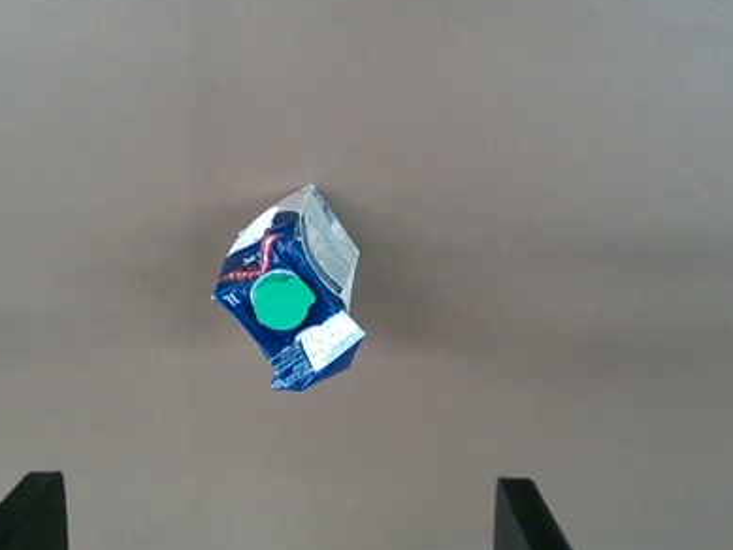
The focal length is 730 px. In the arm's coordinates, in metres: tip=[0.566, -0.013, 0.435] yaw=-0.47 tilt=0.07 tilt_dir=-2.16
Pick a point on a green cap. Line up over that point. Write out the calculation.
Green cap: pixel (283, 298)
Going straight down, the gripper lands at: (320, 217)
Error right in the image ≈ -0.018 m
Error up in the image ≈ -0.020 m
Image right, in the arm's axes = (cos(yaw), sin(yaw)) = (cos(-0.47), sin(-0.47)) = (0.892, -0.453)
Image up, in the arm's axes = (-sin(yaw), cos(yaw)) = (0.453, 0.892)
Move = error right * image right + error up * image up = -0.018 * (0.892, -0.453) + (-0.020) * (0.453, 0.892) = (-0.025, -0.010) m
Target = tip + move = (0.566, -0.013) + (-0.025, -0.010) = (0.541, -0.023) m
Distance to move = sqrt((-0.025)^2 + (-0.010)^2) = 0.027 m
Lined up before the move (within 0.02 m)? 0.027 >= 0.02, so no
